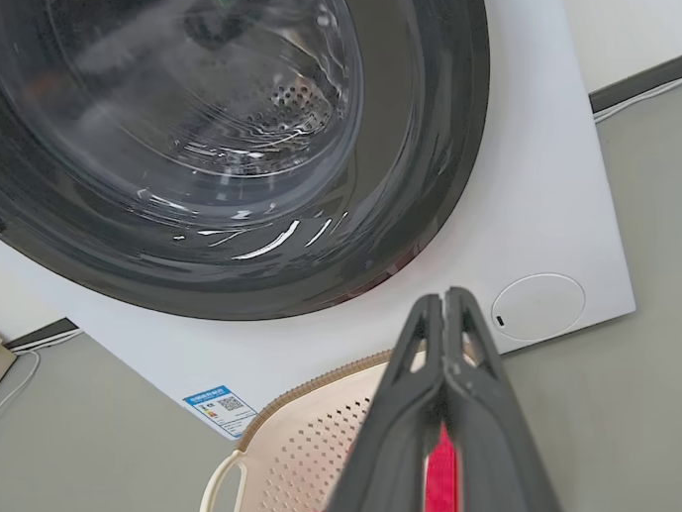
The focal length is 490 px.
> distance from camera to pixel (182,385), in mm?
633mm
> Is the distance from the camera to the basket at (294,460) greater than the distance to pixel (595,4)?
no
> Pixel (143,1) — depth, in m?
0.41m
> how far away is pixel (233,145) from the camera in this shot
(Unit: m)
0.47m
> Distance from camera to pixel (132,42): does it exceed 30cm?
yes
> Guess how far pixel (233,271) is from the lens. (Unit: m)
0.49m
